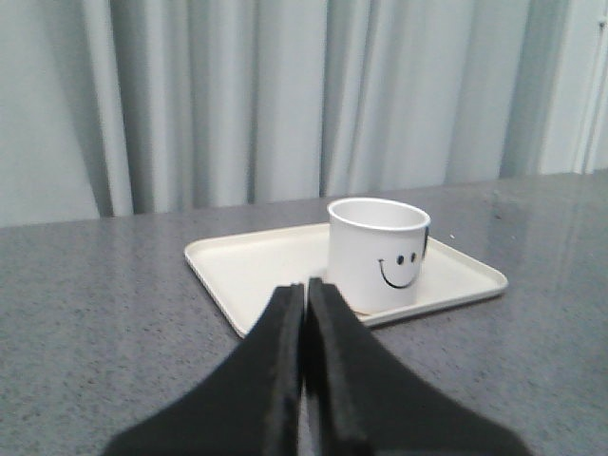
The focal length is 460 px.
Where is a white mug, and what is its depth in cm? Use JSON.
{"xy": [378, 237], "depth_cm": 39.6}
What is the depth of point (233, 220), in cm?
66.5
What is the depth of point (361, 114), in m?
0.807
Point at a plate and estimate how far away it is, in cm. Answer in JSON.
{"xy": [239, 268], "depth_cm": 50.7}
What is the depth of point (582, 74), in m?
1.065
